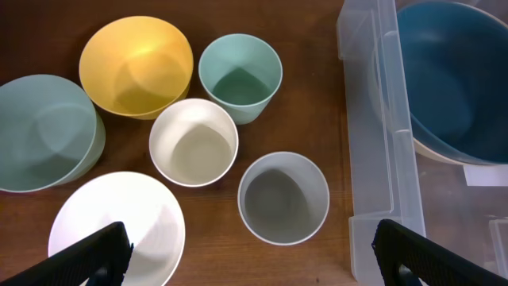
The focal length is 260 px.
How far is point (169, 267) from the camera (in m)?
0.245
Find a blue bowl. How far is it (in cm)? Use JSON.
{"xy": [454, 36], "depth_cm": 32.7}
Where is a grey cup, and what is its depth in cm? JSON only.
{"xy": [282, 190], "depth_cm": 29.3}
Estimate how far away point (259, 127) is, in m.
0.316
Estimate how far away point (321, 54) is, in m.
0.348
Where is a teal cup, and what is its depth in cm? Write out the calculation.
Position in the image: (51, 127)
Opposite edges: (52, 75), (52, 185)
Span in the image = 185 - 75 = 110 px
Real span: about 11.7 cm
Depth = focal length * real span / span in the image = 260 * 11.7 / 110 = 27.7 cm
